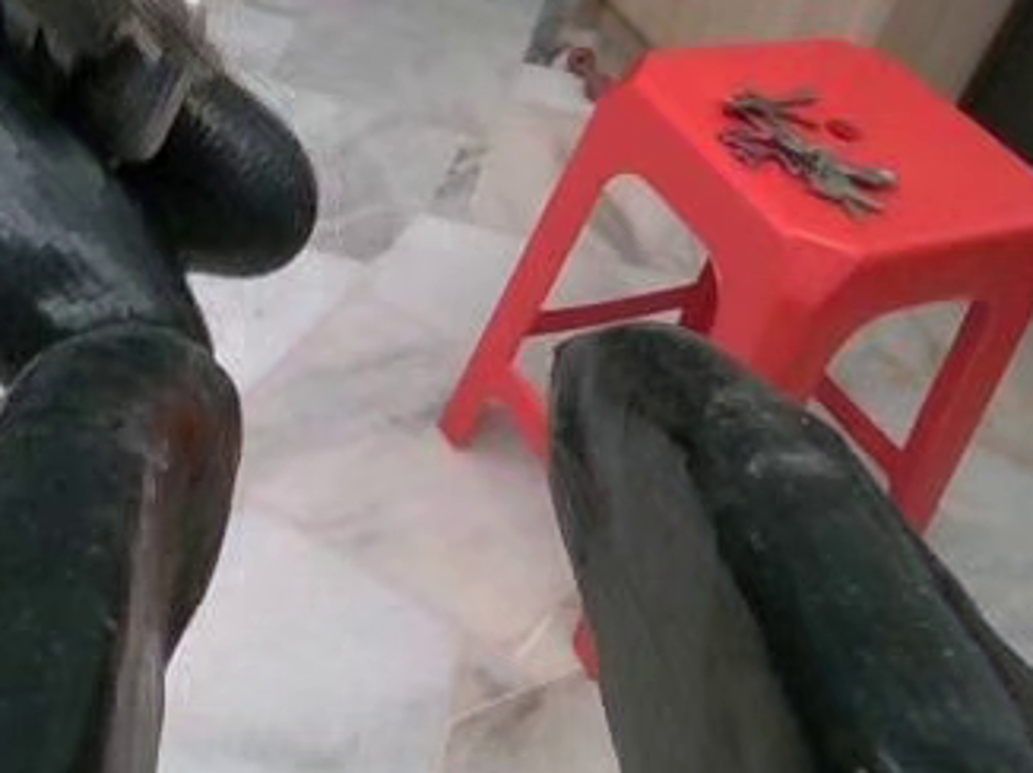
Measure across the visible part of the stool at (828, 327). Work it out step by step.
Real size ≈ 39.2 cm
Edges: (556, 193), (985, 405)
Size in pixels = √((985 − 556)² + (405 − 193)²) = 479 px
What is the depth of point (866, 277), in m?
0.861
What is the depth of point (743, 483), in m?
0.070
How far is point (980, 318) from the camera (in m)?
0.979
